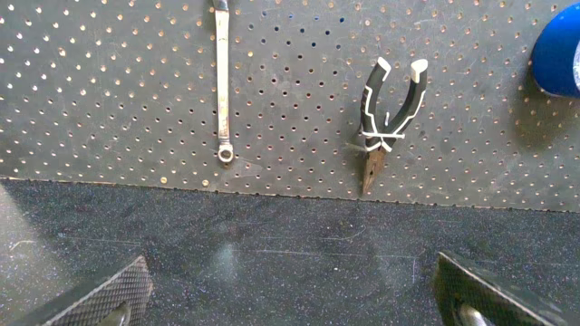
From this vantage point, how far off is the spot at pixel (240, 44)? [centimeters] approximately 30.1 cm
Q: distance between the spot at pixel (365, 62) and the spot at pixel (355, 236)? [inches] approximately 7.4 in
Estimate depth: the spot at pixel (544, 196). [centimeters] approximately 37.7 cm
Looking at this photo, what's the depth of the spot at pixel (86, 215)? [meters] approximately 0.324 m
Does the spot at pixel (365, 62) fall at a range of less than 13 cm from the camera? no
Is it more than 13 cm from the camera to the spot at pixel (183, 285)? yes
